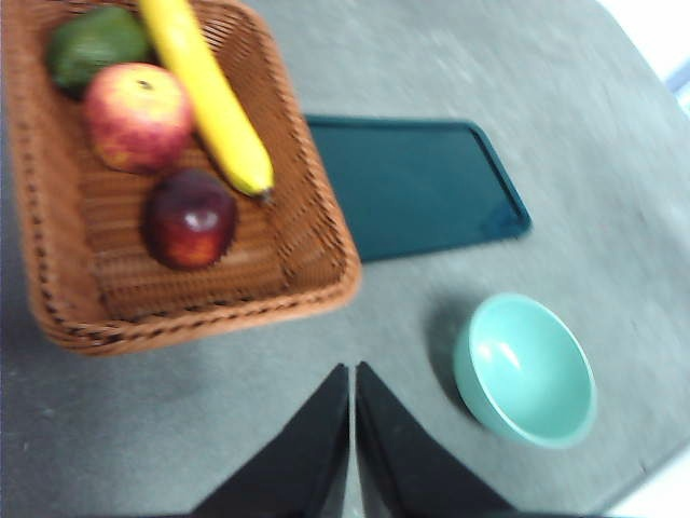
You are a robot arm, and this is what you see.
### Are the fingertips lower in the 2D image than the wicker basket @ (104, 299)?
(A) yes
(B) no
A

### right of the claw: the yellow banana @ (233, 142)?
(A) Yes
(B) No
B

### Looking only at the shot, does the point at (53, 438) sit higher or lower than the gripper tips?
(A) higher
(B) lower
B

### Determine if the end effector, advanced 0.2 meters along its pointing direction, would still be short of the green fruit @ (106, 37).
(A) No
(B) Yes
B

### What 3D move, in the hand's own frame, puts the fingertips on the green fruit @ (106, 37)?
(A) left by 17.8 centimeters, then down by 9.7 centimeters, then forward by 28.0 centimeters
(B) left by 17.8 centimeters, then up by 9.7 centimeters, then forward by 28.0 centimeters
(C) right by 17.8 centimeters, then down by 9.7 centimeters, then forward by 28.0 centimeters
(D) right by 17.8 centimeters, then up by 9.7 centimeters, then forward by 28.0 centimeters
B

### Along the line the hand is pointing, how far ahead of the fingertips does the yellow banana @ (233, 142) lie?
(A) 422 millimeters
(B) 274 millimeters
B

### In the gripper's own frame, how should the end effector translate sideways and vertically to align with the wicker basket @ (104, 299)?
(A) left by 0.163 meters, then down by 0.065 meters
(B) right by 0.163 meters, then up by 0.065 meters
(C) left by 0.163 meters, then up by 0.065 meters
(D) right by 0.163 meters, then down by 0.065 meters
A

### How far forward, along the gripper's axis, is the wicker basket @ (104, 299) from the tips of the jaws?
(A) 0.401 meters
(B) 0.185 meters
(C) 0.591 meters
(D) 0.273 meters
B

